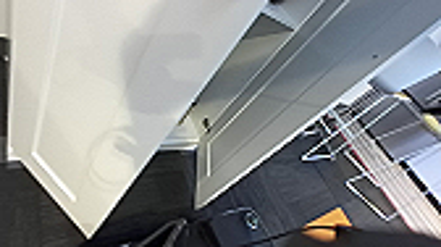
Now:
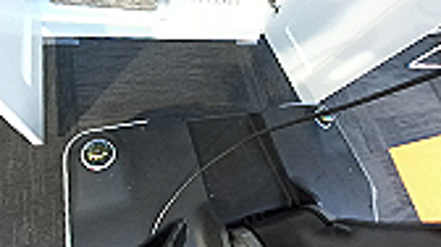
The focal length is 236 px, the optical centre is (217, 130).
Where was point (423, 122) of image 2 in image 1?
[318, 201]
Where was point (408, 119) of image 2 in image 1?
[308, 201]
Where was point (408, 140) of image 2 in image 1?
[310, 219]
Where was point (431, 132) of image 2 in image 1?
[325, 209]
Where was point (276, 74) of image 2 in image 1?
hidden
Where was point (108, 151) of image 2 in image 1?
out of view
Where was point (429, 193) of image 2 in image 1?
out of view
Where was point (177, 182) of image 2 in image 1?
out of view
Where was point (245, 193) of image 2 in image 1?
out of view
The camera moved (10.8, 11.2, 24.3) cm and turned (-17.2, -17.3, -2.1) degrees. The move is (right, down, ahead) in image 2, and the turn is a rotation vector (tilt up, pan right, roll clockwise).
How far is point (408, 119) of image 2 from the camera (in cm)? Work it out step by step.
In image 1: (308, 201)
Lens distortion: small
Corrected for the turn = (308, 201) rotated by (17.2, 17.3, 2.1) degrees = (395, 139)
Disparity in y = 139 - 119 = 20 px
Pixels from centre = 139 - 130 = 9 px
Depth = (focal length * move down - pixels from centre * move ahead) / disparity = (236 * 11.2 - 9 * 24.3) / 20 = (2643.2 - 218.7) / 20 = 2424.5 / 20 = 121.2 cm
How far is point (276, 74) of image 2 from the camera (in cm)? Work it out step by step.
In image 1: hidden, so can't triangulate
Estimated depth: about 103.8 cm
